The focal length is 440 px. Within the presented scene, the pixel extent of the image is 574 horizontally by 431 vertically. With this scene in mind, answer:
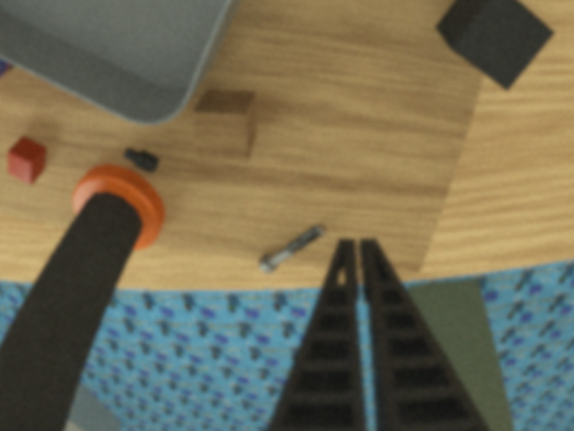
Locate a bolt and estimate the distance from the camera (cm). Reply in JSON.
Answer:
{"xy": [289, 248], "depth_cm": 39.8}

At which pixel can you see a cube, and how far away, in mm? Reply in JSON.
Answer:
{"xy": [494, 30], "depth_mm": 219}

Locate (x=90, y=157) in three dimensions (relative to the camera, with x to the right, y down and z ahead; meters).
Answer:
(-0.179, -0.048, 0.374)

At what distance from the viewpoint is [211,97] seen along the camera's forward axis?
0.31m

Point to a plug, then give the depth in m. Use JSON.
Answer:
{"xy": [141, 159], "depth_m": 0.353}

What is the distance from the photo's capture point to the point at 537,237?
1.253 feet

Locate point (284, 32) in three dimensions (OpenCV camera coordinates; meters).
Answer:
(-0.002, -0.124, 0.284)

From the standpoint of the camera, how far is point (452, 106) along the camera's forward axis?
1.003 ft

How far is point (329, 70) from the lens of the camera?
11.78 inches

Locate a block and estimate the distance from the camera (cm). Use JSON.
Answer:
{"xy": [224, 126], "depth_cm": 29.5}

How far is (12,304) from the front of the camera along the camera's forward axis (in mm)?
2238

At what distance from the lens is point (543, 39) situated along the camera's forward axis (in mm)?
218

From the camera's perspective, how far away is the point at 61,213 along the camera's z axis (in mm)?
426

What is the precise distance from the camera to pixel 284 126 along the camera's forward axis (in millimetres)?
333
